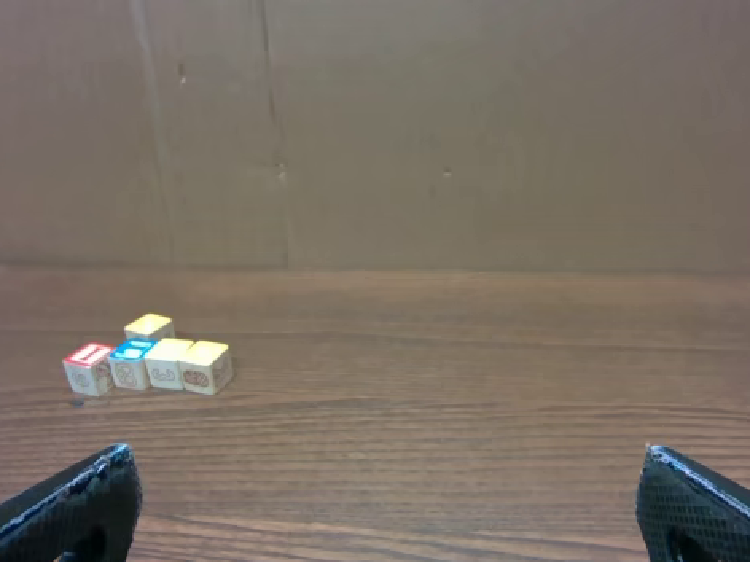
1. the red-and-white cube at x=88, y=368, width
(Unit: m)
The real-world width of the red-and-white cube at x=88, y=368 is close to 0.036 m.
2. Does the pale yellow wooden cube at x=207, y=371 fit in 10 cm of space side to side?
Yep.
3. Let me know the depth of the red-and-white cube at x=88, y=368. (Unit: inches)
The depth of the red-and-white cube at x=88, y=368 is 16.2 in.
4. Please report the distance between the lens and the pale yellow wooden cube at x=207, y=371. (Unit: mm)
The estimated depth of the pale yellow wooden cube at x=207, y=371 from the camera is 410 mm.
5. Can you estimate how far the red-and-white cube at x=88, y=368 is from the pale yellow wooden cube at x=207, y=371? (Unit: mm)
Between the pale yellow wooden cube at x=207, y=371 and the red-and-white cube at x=88, y=368, the distance is 97 mm.
